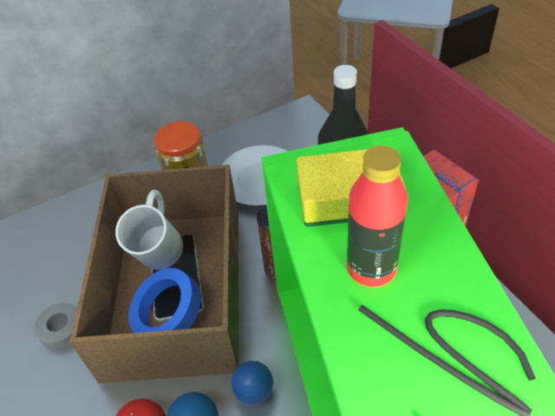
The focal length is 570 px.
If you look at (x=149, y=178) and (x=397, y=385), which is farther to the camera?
(x=149, y=178)

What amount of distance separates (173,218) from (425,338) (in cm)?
58.9

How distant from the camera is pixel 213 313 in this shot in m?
0.868

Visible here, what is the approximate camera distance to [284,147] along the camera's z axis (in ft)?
3.639

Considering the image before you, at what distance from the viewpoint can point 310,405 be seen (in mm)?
759

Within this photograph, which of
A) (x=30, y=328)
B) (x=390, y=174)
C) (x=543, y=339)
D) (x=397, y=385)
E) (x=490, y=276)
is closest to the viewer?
(x=390, y=174)

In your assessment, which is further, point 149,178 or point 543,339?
point 149,178

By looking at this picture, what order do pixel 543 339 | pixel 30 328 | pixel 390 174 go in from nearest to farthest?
pixel 390 174, pixel 543 339, pixel 30 328

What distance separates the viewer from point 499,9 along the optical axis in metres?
2.638

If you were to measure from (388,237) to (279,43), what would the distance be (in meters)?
0.805

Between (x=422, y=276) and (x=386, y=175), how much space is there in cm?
14.9

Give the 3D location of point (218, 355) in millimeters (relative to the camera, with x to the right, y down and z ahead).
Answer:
(-78, 198, 763)

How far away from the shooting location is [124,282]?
918 millimetres

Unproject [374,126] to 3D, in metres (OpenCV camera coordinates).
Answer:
(0.233, -0.198, 1.373)

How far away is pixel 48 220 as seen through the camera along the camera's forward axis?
3.357ft

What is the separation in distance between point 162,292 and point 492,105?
2.111ft

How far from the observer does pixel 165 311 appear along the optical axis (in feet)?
2.843

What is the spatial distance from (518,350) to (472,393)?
5.7 centimetres

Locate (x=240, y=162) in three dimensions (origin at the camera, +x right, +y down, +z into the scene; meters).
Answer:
(-0.070, -0.086, 1.076)

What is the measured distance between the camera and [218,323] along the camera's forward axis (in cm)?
85.6

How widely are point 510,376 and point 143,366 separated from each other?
0.486 m

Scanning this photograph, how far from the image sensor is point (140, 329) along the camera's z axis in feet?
2.702
